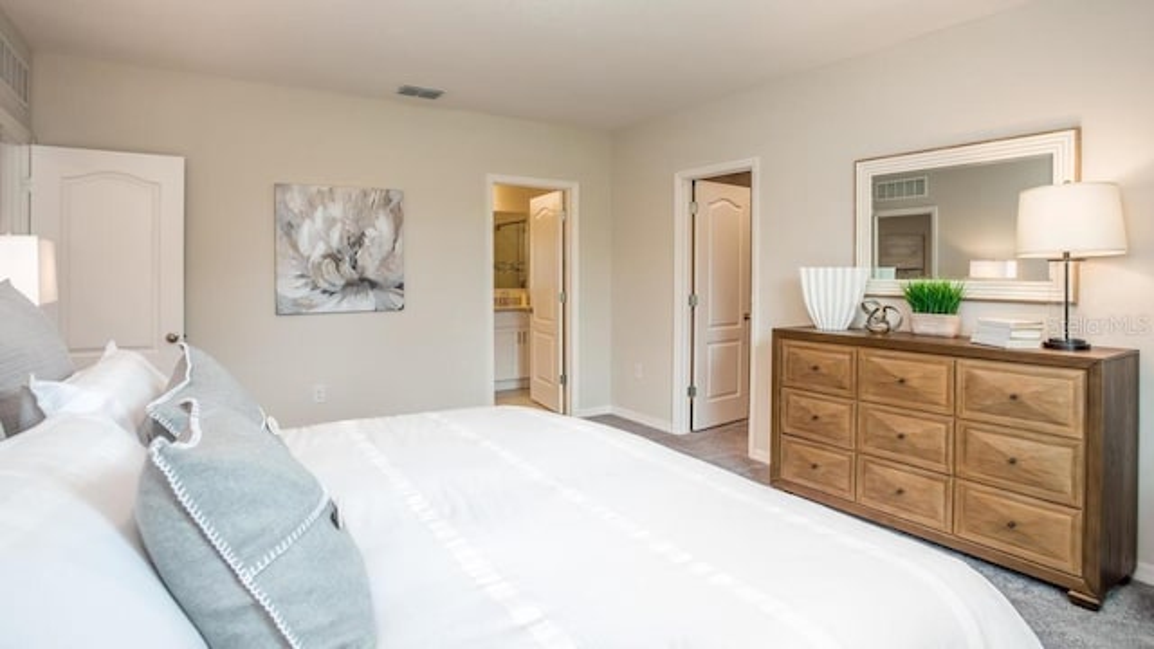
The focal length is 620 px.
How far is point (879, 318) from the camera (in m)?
3.447
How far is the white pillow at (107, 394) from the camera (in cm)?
146.1
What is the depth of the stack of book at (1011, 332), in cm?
269.1
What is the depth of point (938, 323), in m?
3.135
